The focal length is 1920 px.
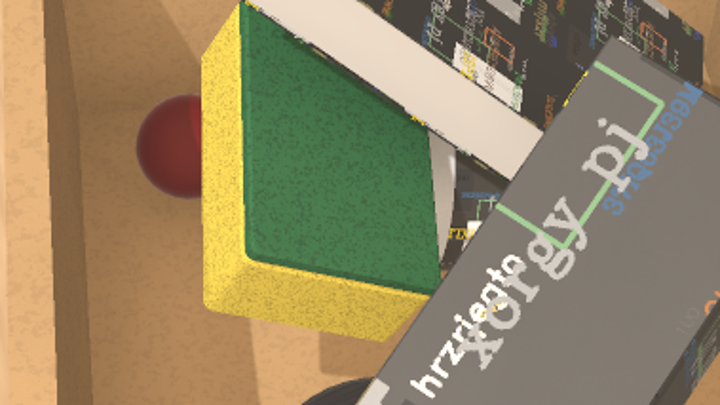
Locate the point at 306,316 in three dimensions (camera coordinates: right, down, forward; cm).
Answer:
(-1.7, 3.7, 62.1)

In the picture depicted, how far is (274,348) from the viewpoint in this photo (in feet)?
2.433

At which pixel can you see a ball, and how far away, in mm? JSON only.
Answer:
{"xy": [173, 147], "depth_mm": 758}

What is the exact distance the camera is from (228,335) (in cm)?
74.5

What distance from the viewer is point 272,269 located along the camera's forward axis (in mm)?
595

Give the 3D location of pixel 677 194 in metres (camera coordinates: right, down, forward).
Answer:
(0.086, -0.002, 0.519)

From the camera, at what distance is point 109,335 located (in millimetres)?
744

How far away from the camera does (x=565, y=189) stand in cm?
52.5

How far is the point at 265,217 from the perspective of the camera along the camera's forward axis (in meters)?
0.594

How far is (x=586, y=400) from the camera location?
509 millimetres

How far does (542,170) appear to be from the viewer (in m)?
0.527

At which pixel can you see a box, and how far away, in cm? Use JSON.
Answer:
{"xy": [582, 312], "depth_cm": 51.5}
